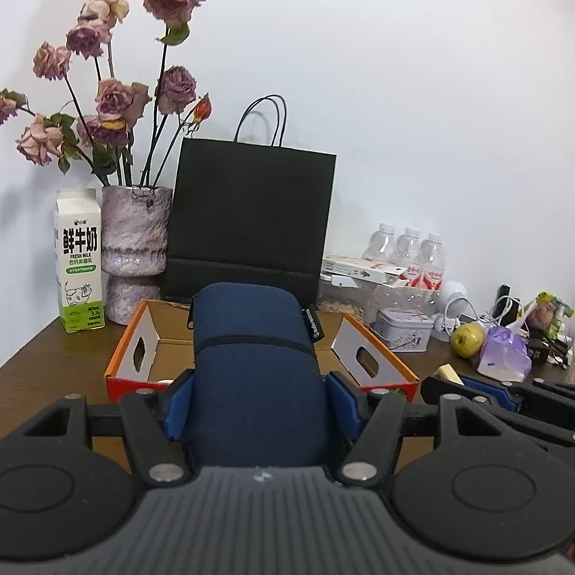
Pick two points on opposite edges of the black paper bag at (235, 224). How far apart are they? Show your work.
True size ≈ 25.6 cm
Opposite edges: (170, 217), (325, 235)
Size in the image = √((325 - 170)² + (235 - 217)²) = 156 px
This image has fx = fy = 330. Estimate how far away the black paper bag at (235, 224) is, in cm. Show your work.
Depth = focal length · true size / size in the image = 330 · 25.6 / 156 = 54.2 cm
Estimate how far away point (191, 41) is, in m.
0.51
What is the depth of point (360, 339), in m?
0.48
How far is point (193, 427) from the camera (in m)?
0.12
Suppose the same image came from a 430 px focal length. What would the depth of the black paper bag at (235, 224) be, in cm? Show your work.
Depth = focal length · true size / size in the image = 430 · 25.6 / 156 = 70.6 cm
